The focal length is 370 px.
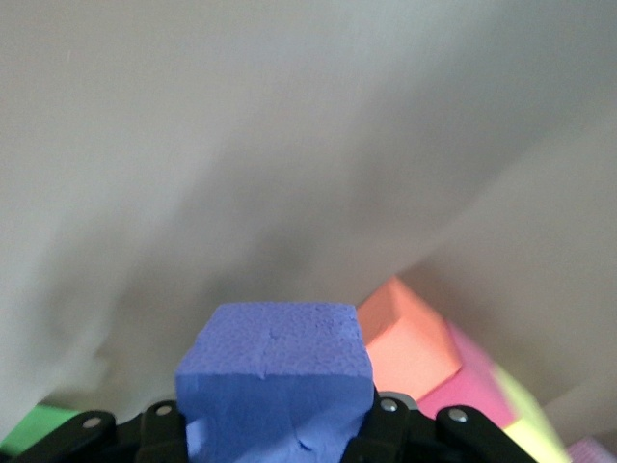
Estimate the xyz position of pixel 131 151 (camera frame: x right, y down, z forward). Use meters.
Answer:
(-0.136, -0.062, 0.282)

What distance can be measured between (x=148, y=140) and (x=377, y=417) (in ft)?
0.827

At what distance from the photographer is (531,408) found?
32.0cm

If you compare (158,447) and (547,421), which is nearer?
(158,447)

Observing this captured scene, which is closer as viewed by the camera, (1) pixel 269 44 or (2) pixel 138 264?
(1) pixel 269 44

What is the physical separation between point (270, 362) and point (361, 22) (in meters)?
0.220

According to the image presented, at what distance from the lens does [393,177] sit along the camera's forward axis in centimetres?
27.2

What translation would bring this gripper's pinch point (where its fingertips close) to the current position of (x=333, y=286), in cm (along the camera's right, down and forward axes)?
(2.9, -1.5, 14.4)

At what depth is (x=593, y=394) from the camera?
32.5 centimetres

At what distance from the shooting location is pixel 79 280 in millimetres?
325

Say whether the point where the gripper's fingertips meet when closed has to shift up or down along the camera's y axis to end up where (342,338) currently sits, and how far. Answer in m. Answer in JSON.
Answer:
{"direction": "up", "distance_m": 0.024}

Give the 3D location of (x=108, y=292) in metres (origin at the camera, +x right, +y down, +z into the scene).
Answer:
(-0.179, 0.053, 0.328)

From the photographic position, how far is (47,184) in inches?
11.62

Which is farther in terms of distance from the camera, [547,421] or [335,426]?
[547,421]

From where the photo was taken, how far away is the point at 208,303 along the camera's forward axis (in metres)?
0.323

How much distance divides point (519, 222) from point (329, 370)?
23.2 centimetres

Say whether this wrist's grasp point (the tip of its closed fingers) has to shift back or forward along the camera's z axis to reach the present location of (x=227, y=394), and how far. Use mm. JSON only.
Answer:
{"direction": "back", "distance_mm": 59}

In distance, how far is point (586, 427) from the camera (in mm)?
339

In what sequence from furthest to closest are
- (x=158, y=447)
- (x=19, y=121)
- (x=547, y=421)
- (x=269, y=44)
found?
(x=547, y=421) → (x=19, y=121) → (x=269, y=44) → (x=158, y=447)

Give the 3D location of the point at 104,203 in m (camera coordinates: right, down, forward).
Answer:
(-0.165, -0.024, 0.297)

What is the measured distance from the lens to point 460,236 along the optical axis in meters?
0.284

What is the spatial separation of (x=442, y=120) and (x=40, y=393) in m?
0.455

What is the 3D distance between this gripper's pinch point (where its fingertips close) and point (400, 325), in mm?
110

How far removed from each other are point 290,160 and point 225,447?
203 mm

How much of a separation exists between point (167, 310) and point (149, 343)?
0.044 meters

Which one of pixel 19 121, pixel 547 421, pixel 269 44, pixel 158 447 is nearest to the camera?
pixel 158 447

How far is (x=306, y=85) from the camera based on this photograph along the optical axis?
255 millimetres
